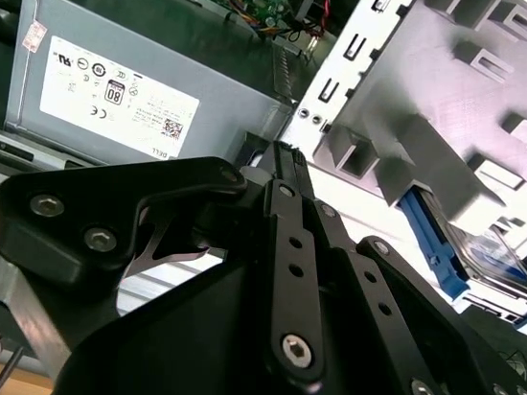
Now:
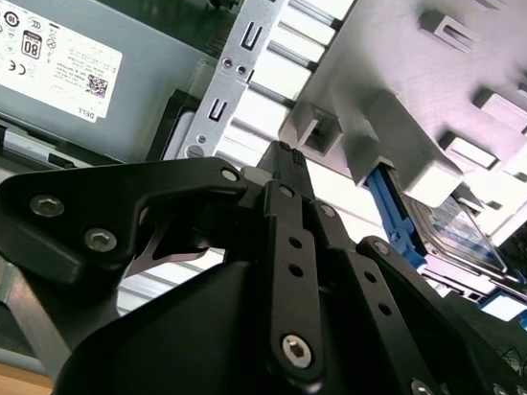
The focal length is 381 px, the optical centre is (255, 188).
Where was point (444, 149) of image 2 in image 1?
[473, 171]
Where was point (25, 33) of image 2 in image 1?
[110, 82]
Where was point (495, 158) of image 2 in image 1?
[522, 179]
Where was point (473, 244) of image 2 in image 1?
[508, 267]
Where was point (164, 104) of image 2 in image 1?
[236, 147]
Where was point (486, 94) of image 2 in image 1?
[515, 119]
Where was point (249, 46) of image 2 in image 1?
[325, 99]
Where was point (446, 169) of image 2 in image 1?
[491, 200]
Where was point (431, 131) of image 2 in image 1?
[461, 154]
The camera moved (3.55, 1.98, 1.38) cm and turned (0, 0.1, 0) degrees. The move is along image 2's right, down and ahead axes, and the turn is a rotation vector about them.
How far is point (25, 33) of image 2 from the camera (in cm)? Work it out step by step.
Match in image 1: (110, 82)
Lens distortion: small
Without the rotation = (110, 82) rotated by (0, -0.1, 0) degrees = (109, 82)
Disparity in x = 109 − 25 = 84 px
Pixels from centre = 109 − 255 = -146 px
Depth = (focal length × move right − pixels from centre × move ahead) ÷ disparity = (381 × 3.55 − (-146) × 1.38) ÷ 84 = (1352.55 − (-201.48)) ÷ 84 = 1554.03 ÷ 84 = 18.5 cm
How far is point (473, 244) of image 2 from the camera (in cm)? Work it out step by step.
Match in image 1: (508, 267)
Lens distortion: small
Without the rotation = (508, 267) rotated by (0, -0.1, 0) degrees = (507, 267)
Disparity in x = 507 − 473 = 34 px
Pixels from centre = 507 − 255 = 252 px
Depth = (focal length × move right − pixels from centre × move ahead) ÷ disparity = (381 × 3.55 − 252 × 1.38) ÷ 34 = (1352.55 − 347.76) ÷ 34 = 1004.79 ÷ 34 = 29.6 cm
